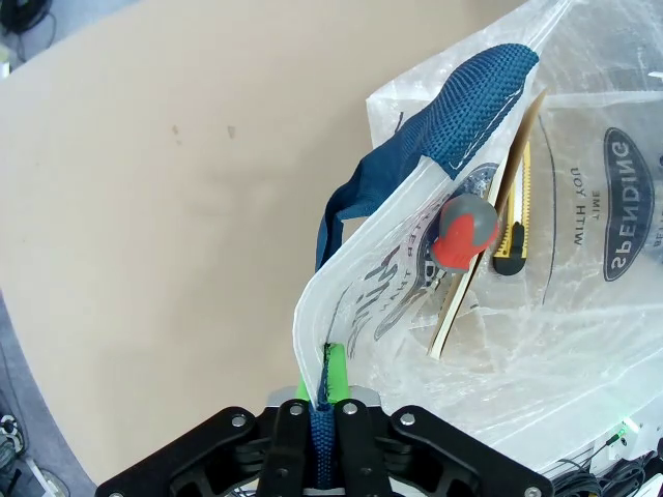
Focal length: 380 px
Q: Report the point-to-point distance between the spot at pixel <24, 135> and the spot at pixel <176, 251>. (in mm) Reply in plain English.
A: Estimated: 239 mm.
Q: From the spot at pixel <106, 60>, how far is the spot at pixel <31, 46>? (in mm) Reply in plain English.
A: 1233 mm
Q: Depth estimate for the spot at pixel <166, 197>, please. (in mm) Reply in plain English.
A: Roughly 346 mm from the viewpoint.
Q: Estimate depth: the spot at pixel <237, 31>. (in mm) Reply in plain English.
A: Around 321 mm.
